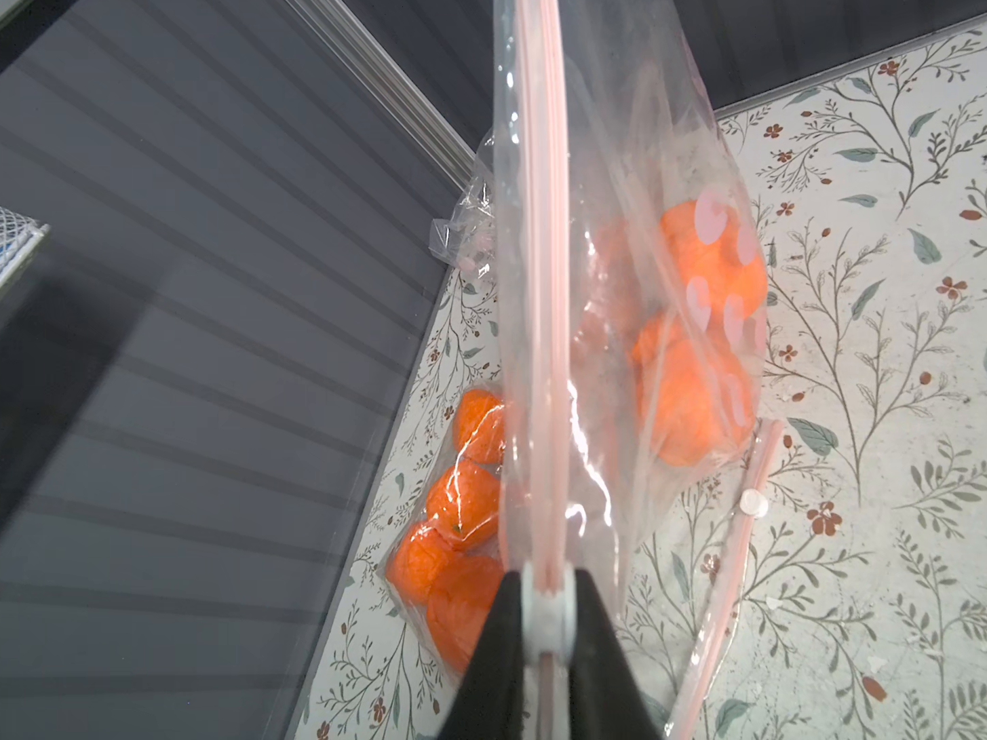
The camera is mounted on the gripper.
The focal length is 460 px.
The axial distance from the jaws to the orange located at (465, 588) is 154 mm.
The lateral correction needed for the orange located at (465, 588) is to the left.
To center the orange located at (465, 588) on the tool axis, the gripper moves 57 mm to the left and 213 mm down.
